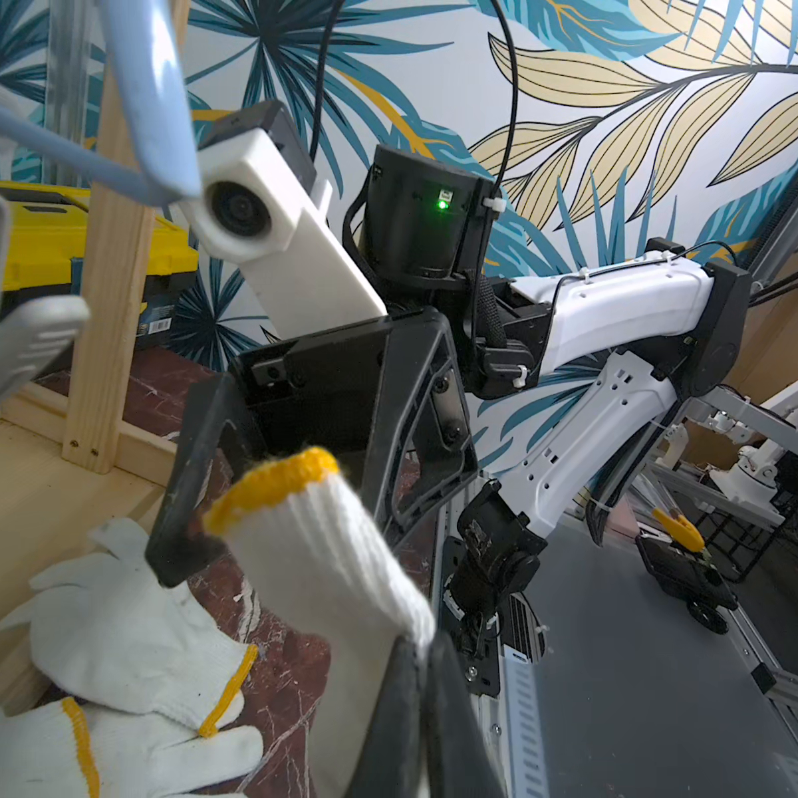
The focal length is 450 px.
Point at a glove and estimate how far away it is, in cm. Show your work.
Pixel: (127, 650)
Endpoints: (53, 566), (222, 714)
Size in the image = sqrt((222 - 53)**2 + (714 - 566)**2) = 225 px
Actual size ~ 17.1 cm
Distance = focal length * actual size / size in the image = 450 * 17.1 / 225 = 34.2 cm
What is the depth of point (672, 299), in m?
0.377
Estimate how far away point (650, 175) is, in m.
0.634
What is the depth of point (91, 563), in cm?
34.7
